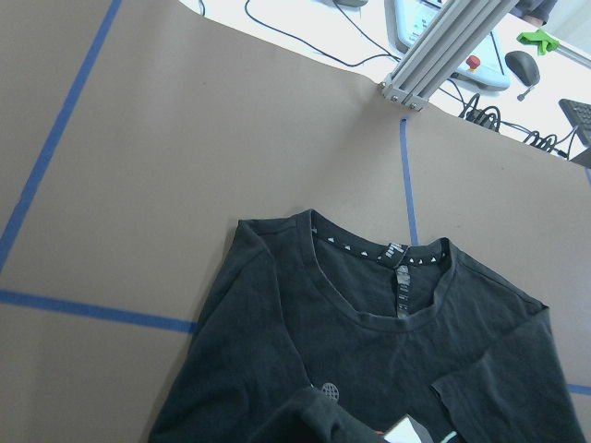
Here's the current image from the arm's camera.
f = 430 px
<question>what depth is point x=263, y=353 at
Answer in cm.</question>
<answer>37.0cm.</answer>
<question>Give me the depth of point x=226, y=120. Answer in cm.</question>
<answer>49.1cm.</answer>
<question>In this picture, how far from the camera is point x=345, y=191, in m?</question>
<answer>0.511m.</answer>
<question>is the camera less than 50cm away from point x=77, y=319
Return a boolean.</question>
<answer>True</answer>
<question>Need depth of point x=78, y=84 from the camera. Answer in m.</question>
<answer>0.437m.</answer>
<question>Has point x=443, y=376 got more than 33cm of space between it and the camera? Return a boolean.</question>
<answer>True</answer>
